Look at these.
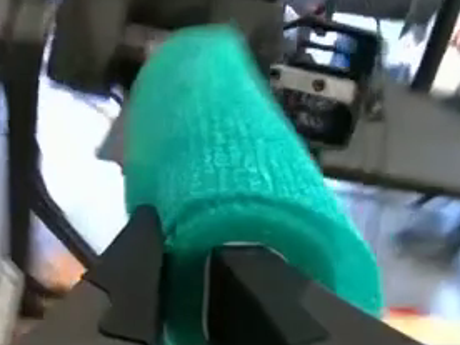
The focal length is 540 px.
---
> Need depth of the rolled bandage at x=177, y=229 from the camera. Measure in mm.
~92 millimetres
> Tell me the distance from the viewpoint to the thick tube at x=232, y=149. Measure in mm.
~104 millimetres
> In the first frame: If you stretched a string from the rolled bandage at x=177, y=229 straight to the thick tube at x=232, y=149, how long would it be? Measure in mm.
~21 millimetres
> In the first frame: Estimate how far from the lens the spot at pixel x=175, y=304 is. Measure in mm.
~93 millimetres
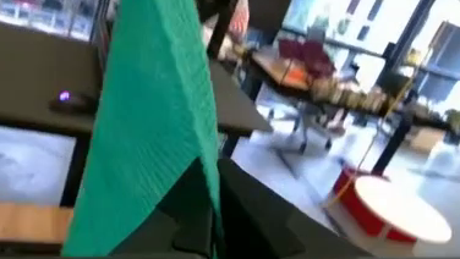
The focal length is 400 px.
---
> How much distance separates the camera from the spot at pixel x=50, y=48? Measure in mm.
~1164 millimetres
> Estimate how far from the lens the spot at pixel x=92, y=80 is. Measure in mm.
~1070 millimetres
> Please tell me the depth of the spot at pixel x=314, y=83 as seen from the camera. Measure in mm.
~2380 millimetres
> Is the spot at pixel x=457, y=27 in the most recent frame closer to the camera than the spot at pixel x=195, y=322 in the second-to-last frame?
No
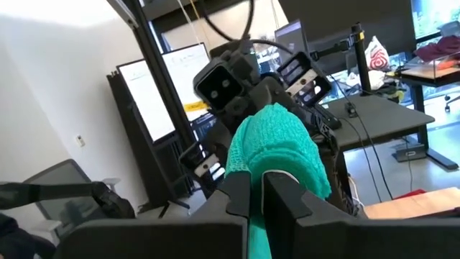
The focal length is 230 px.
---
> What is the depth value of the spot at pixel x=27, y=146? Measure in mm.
~2231 millimetres
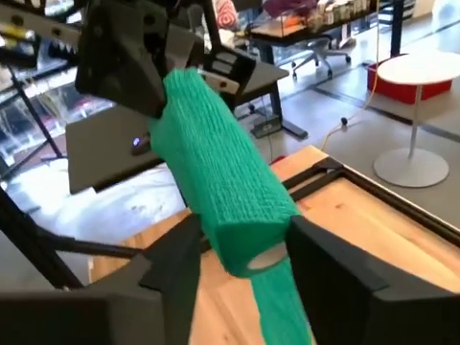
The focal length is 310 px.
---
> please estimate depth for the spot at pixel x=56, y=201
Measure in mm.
~2572 millimetres
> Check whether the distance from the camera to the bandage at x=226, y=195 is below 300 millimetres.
Yes
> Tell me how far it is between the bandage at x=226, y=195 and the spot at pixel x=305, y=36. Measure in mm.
~2340 millimetres
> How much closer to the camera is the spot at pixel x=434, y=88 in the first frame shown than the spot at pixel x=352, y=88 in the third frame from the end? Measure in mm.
1089 millimetres
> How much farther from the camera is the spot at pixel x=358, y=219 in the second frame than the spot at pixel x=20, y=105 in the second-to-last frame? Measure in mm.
697 millimetres
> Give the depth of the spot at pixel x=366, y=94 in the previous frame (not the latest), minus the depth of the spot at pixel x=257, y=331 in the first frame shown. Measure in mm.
1273 millimetres
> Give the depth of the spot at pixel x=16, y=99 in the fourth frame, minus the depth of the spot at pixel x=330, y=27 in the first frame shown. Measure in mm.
2543 millimetres
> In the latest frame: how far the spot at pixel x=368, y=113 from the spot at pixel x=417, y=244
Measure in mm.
~2154 millimetres
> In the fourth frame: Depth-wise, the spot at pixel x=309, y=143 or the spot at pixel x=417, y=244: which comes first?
The spot at pixel x=417, y=244
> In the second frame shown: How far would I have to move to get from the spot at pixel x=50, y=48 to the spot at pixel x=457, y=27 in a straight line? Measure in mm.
~4048 millimetres
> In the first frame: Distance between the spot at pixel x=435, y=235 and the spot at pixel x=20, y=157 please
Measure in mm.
~2314 millimetres
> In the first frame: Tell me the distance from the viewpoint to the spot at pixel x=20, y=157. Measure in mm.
~666 millimetres
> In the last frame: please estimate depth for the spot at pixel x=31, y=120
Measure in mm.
~2968 millimetres
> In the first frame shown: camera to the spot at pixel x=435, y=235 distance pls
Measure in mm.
~2637 millimetres
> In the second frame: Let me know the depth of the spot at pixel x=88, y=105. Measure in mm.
~929 millimetres
